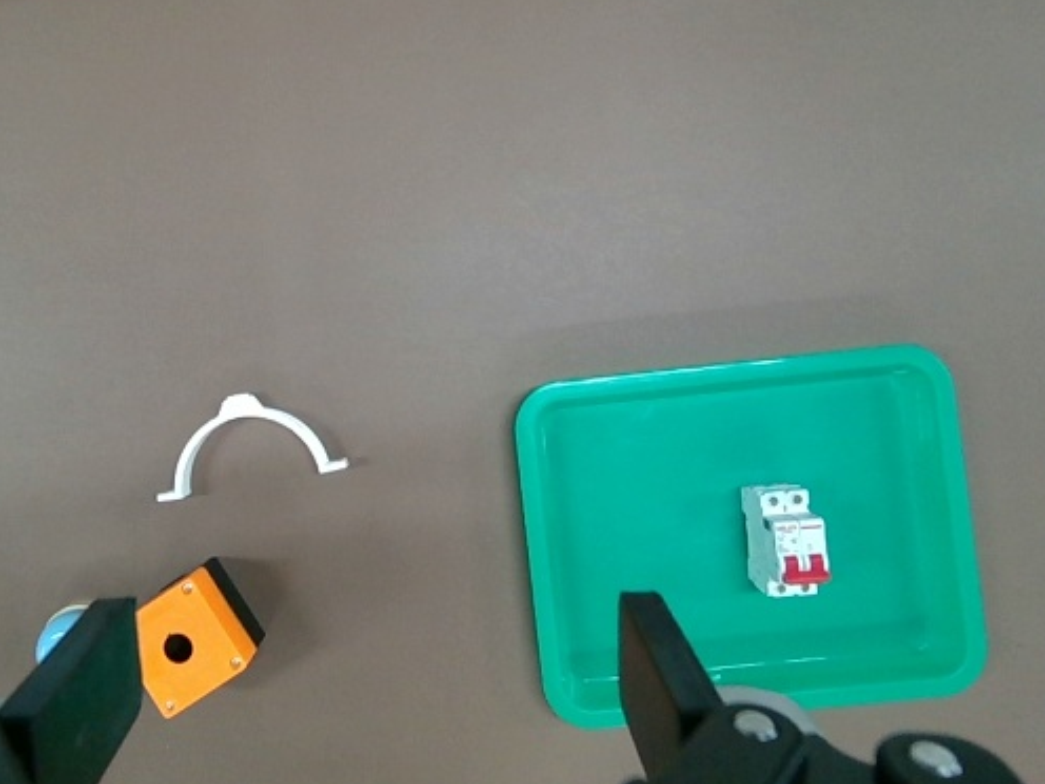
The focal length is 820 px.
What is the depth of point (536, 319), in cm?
64.9
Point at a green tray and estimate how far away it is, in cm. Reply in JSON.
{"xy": [635, 462], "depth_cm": 64.4}
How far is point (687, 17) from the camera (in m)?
0.653
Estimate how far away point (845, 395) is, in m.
0.639
